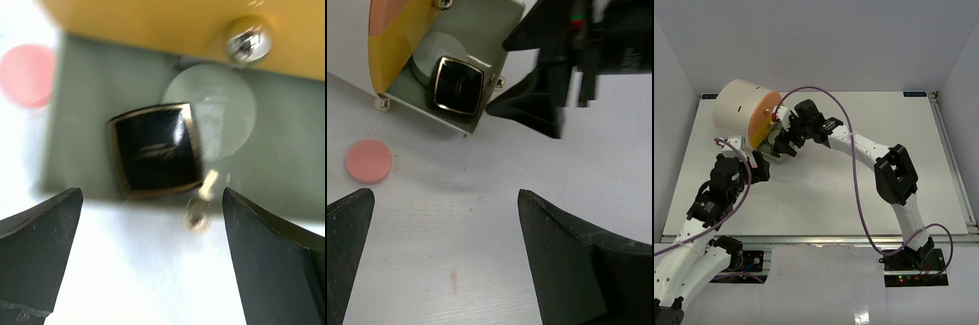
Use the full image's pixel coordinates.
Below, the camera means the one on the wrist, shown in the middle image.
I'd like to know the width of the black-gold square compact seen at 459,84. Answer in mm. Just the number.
61
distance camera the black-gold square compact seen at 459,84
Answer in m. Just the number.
0.331
